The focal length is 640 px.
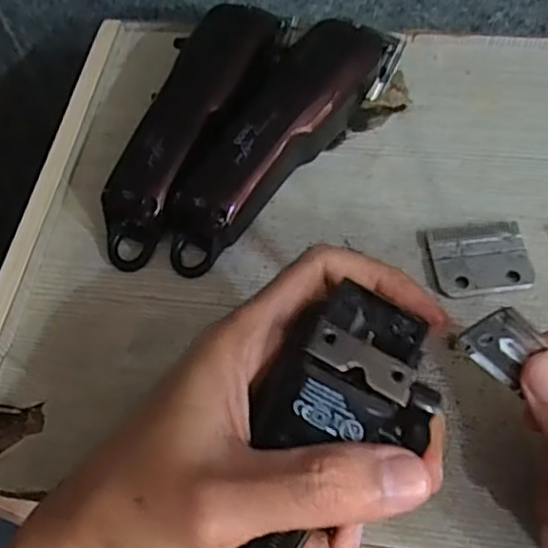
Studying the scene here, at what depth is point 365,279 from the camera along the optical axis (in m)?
0.227

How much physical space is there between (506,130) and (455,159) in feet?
0.122

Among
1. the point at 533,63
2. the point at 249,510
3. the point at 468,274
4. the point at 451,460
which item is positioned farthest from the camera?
the point at 533,63

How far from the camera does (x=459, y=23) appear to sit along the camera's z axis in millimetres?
440

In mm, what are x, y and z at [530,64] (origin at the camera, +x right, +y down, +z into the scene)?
(154, -126, 385)

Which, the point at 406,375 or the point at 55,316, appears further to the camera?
the point at 55,316

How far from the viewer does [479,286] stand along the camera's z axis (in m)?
0.309

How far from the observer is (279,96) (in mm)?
327

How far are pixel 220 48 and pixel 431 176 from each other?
134 millimetres

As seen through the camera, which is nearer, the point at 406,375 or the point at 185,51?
the point at 406,375

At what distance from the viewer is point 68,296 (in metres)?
0.330

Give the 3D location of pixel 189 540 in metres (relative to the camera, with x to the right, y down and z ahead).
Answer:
(-0.025, 0.080, 0.189)

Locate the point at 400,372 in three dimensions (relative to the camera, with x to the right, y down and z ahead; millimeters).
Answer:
(41, 32, 205)

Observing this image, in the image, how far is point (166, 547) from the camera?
19.4 cm

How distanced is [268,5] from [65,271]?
24.5 cm

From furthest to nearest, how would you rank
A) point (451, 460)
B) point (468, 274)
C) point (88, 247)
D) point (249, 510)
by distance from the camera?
1. point (88, 247)
2. point (468, 274)
3. point (451, 460)
4. point (249, 510)

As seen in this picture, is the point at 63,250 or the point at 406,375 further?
the point at 63,250

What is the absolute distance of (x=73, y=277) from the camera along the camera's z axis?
0.336m

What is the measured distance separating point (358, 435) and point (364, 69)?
21.9 centimetres

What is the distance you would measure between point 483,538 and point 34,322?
0.231 m

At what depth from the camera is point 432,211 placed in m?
0.335

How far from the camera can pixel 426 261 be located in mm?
321
